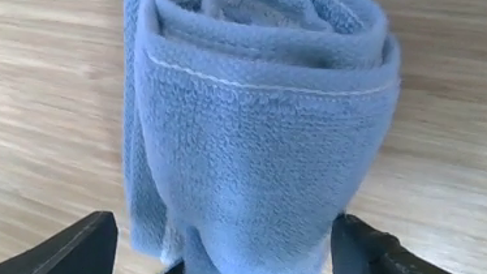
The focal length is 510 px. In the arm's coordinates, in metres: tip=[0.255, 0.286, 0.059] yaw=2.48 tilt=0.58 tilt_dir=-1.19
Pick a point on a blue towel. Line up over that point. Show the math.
Blue towel: at (261, 97)
Spot straight below the gripper: (284, 151)
Offset right in the image ≈ 0.012 m, after correcting for the viewing angle (in raw pixels, the point is left of the landing spot)
Offset up in the image ≈ 0.045 m
Image right, in the arm's axes = (cos(yaw), sin(yaw)) = (cos(2.48), sin(2.48)) = (-0.789, 0.614)
Image up, in the arm's axes = (-sin(yaw), cos(yaw)) = (-0.614, -0.789)
Move = offset right × image right + offset up × image up = 0.012 × (-0.789, 0.614) + 0.045 × (-0.614, -0.789) = (-0.037, -0.028) m
Target = tip + move = (0.255, 0.286) + (-0.037, -0.028) = (0.218, 0.258) m
Length of the move = √((-0.037)² + (-0.028)²) = 0.046 m
Lined up before moving (within 0.02 m)? 0.046 ≥ 0.02, so no
